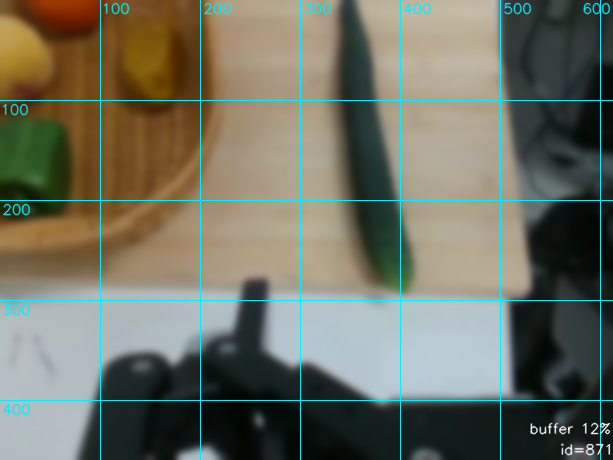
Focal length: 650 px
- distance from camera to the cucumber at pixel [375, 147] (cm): 59
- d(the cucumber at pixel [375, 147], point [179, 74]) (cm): 20
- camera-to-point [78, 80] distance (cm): 65
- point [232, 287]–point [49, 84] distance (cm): 29
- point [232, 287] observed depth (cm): 56
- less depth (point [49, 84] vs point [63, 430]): point [63, 430]
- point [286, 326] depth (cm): 55
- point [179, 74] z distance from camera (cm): 62
